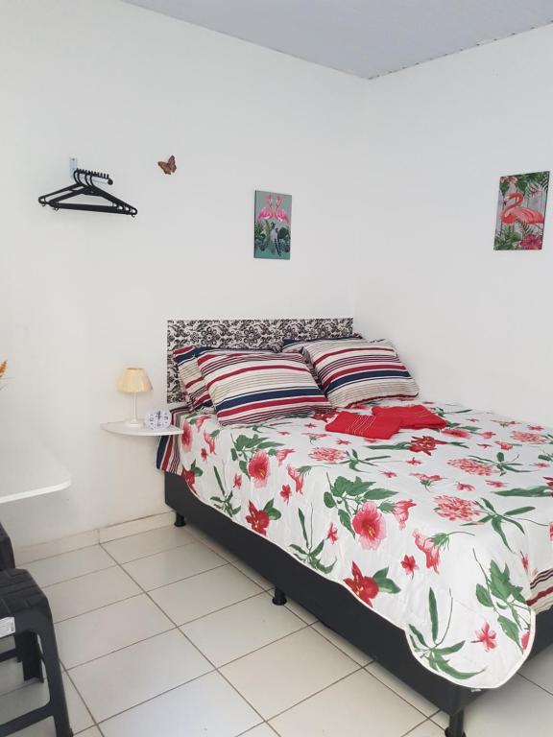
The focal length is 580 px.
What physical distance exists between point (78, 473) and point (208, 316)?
107cm

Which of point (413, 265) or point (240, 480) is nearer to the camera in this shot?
point (240, 480)

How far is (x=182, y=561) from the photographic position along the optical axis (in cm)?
282

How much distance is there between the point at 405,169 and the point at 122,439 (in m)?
2.27

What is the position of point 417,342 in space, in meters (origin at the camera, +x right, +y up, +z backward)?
(0.85, 0.16, -3.53)

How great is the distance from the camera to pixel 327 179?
3.60 meters

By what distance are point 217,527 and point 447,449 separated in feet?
3.77

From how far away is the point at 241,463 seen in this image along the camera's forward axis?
2.51m

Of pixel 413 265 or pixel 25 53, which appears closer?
pixel 25 53

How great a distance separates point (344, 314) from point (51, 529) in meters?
2.17

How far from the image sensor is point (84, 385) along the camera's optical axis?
9.36 ft

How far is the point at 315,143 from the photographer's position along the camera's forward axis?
3494mm

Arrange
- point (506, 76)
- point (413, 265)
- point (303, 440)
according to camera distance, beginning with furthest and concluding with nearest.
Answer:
point (413, 265)
point (506, 76)
point (303, 440)

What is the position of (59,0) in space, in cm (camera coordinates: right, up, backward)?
(-95, 161, -254)

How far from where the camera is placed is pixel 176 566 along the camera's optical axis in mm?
2775

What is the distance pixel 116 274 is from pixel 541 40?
2347 millimetres

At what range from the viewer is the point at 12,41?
247cm

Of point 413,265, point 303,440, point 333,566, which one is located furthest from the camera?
point 413,265

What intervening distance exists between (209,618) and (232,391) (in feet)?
3.30

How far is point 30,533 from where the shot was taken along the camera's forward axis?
2760mm

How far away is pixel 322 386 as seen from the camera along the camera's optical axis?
3.24 meters

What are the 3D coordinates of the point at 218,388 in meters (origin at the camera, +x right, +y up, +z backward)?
(-0.28, -0.10, -2.81)
